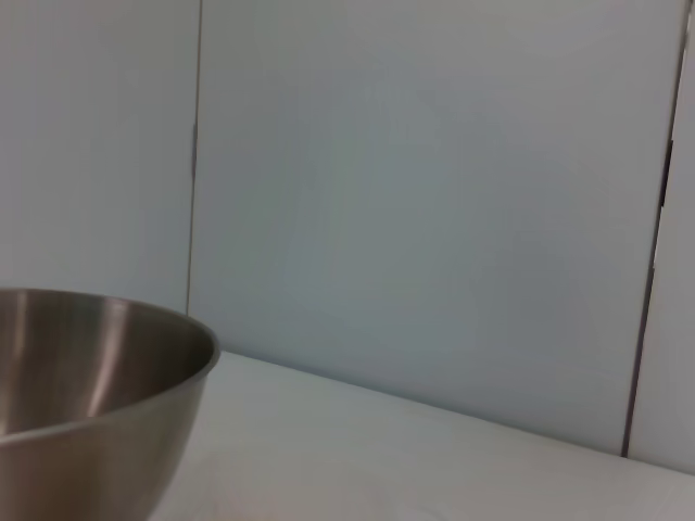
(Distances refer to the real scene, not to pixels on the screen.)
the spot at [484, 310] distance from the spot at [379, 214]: 111 mm
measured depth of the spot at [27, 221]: 737 mm
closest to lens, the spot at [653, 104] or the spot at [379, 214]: The spot at [653, 104]
